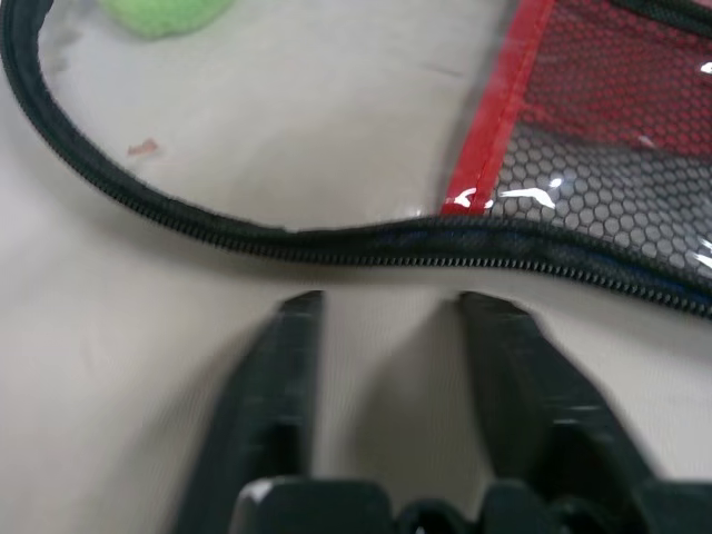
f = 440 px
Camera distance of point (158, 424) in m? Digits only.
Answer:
0.09
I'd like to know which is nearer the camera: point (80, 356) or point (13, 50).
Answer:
point (80, 356)
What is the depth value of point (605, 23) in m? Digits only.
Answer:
0.14
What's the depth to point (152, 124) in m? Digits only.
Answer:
0.12
